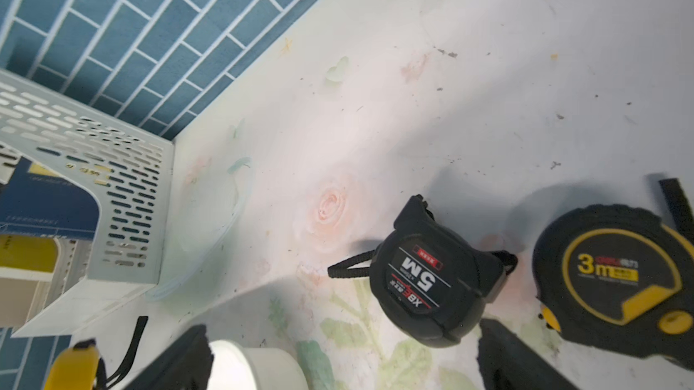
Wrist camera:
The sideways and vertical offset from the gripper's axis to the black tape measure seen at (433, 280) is 5.5 centimetres to the right and 3.5 centimetres down.
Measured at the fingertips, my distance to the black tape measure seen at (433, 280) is 8.6 centimetres.
